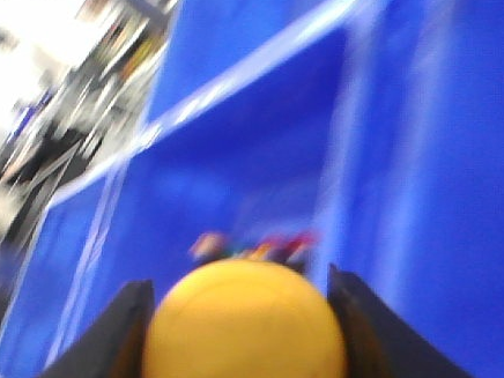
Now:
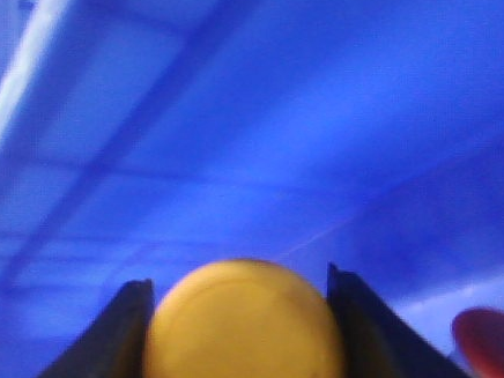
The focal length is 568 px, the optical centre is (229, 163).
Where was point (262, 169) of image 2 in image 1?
out of view
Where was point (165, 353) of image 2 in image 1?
moved
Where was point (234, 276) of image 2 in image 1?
moved
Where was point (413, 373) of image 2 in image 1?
on the gripper
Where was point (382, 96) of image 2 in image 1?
out of view
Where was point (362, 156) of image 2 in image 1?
out of view
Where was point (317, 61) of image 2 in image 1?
out of view
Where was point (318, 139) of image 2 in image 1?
out of view
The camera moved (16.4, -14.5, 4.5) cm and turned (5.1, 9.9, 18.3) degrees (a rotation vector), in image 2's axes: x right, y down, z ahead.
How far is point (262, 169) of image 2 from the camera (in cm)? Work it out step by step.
Match in image 1: out of view, so can't triangulate
Depth by eye ~ 20.6 cm
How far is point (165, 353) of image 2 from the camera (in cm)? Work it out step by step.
Match in image 1: it moved, so can't triangulate
Depth by eye ~ 10.4 cm
